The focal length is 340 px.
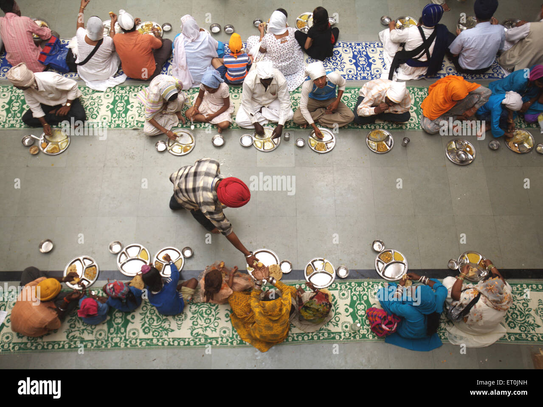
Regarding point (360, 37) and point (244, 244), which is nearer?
point (244, 244)

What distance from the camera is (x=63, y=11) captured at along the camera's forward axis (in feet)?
19.6

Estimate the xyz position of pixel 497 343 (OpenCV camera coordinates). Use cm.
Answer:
(278, 172, 422)

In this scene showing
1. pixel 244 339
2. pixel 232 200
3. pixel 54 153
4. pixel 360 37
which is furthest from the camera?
pixel 360 37

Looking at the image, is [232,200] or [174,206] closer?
[232,200]

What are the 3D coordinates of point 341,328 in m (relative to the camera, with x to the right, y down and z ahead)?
(0.87, 1.55, 4.26)

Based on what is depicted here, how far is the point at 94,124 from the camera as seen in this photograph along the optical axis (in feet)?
17.1

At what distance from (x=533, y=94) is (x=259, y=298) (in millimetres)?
5037

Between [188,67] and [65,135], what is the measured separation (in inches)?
82.1

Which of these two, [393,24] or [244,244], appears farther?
[393,24]

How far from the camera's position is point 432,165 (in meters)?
5.07

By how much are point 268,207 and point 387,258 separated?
5.64ft

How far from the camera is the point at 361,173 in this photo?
16.4ft

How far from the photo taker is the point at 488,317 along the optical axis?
3.86 m

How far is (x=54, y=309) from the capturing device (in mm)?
3959

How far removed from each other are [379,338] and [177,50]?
194 inches

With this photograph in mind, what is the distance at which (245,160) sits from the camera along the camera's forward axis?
500 centimetres

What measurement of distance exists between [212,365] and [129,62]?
4428 millimetres

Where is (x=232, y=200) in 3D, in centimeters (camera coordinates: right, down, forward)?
(-39, -3, 347)

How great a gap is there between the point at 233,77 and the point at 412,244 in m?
3.60

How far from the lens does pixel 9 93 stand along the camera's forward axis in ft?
17.5

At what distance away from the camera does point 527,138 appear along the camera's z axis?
17.0 feet

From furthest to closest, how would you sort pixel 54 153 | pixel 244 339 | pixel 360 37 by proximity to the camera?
pixel 360 37 > pixel 54 153 > pixel 244 339
